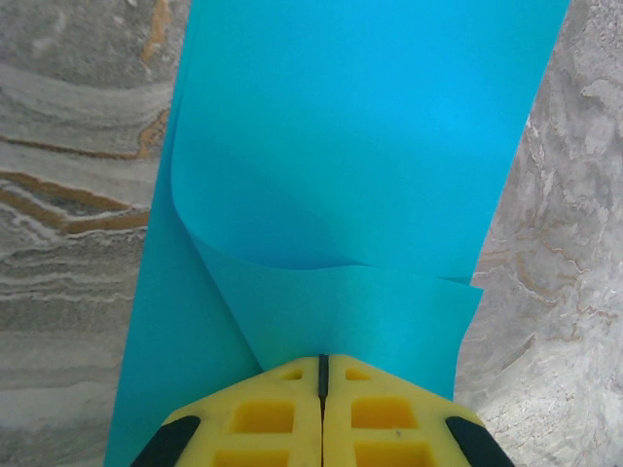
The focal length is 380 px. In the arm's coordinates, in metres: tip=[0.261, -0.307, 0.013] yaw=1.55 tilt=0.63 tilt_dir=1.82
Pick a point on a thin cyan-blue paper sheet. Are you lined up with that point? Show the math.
Thin cyan-blue paper sheet: pixel (345, 131)
Where the gripper would land if lowered straight down: (316, 372)
Offset right in the picture ~ 0.010 m
Offset up in the picture ~ 0.057 m
Picture right, in the arm's axes = (cos(yaw), sin(yaw)) = (cos(1.55), sin(1.55)) = (0.021, 1.000)
Picture up, in the arm's axes = (-sin(yaw), cos(yaw)) = (-1.000, 0.021)
Move = offset right * picture right + offset up * picture up = 0.010 * (0.021, 1.000) + 0.057 * (-1.000, 0.021) = (-0.057, 0.011) m
Target = tip + move = (0.261, -0.307) + (-0.057, 0.011) = (0.204, -0.296) m
Distance to move = sqrt((-0.057)**2 + 0.011**2) = 0.058 m
Lined up (within 0.02 m)? 0.058 >= 0.02, so no
